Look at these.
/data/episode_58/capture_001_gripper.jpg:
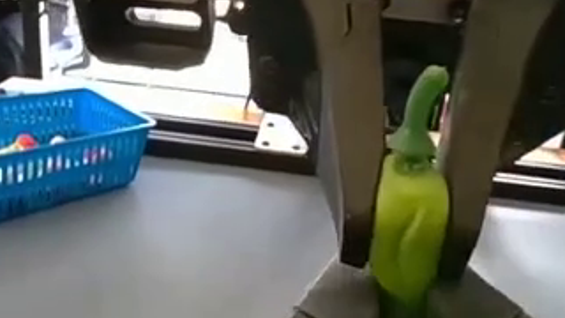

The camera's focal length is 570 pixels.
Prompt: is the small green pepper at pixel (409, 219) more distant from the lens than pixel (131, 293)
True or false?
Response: False.

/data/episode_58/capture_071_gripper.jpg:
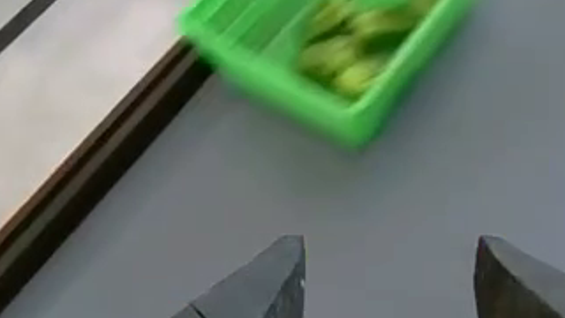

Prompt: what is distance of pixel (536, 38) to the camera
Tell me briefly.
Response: Estimated at 32.0 centimeters.

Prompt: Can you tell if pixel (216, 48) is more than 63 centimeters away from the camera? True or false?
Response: False.

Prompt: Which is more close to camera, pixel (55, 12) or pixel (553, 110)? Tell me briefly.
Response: Pixel (553, 110) is nearer.

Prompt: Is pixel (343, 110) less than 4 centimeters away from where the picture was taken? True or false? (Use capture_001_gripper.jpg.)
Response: False.

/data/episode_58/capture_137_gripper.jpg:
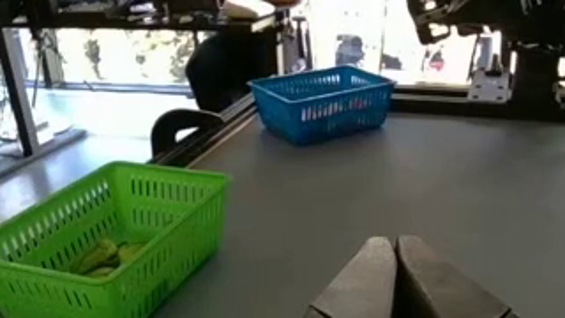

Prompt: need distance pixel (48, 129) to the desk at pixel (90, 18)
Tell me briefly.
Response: Roughly 138.0 centimeters.

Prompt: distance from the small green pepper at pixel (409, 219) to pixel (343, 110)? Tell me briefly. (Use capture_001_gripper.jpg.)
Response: Roughly 2.4 centimeters in a straight line.

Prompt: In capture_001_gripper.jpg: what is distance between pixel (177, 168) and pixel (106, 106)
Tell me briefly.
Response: About 8.4 centimeters apart.

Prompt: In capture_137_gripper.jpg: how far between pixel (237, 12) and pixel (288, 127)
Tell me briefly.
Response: My estimate is 164.2 centimeters.

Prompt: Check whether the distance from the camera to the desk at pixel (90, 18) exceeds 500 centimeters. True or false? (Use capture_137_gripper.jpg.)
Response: False.

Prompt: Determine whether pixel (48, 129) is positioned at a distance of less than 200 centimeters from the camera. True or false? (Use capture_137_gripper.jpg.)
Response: False.

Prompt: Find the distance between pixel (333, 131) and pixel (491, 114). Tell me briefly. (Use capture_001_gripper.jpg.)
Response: Approximately 2.7 centimeters.

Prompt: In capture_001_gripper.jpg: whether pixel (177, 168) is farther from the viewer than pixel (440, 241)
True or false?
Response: True.

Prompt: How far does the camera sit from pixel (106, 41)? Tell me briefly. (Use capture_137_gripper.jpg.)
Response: Maybe 392.8 centimeters.

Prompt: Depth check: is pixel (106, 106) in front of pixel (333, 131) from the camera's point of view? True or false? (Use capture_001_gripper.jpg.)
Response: False.

